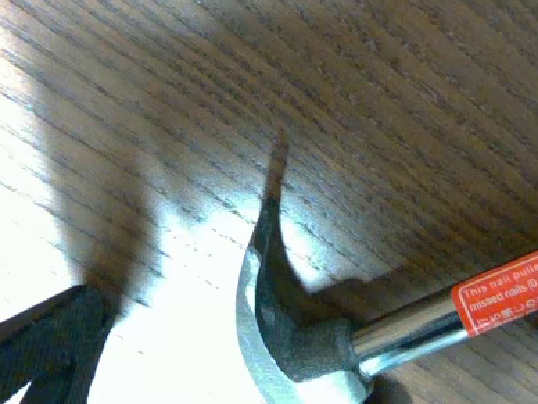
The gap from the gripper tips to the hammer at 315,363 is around 0.4 inches.
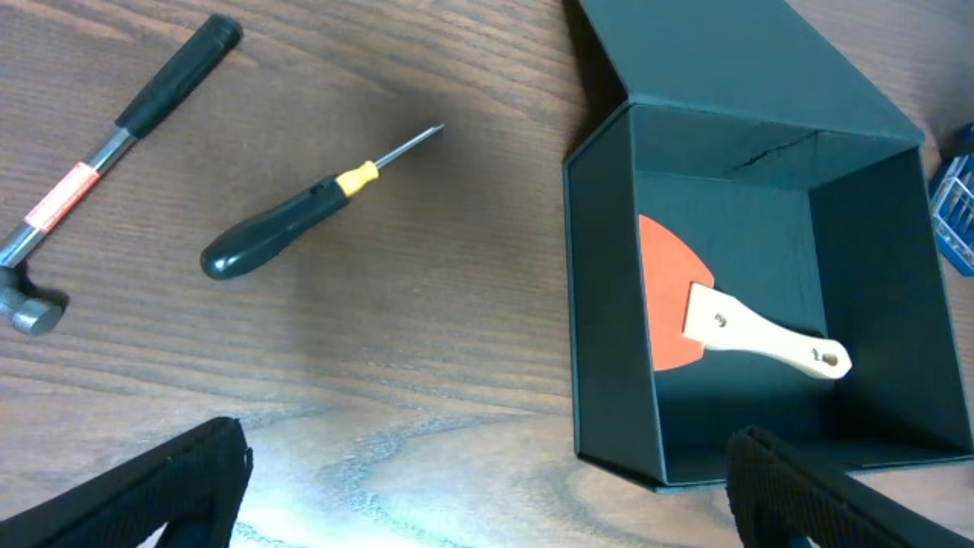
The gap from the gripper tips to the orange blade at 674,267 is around 9.7 inches.
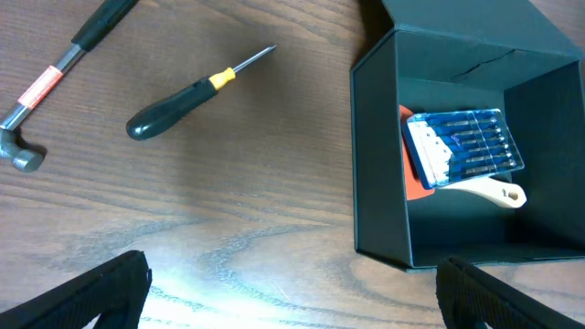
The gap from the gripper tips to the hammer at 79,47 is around 10.1 inches.
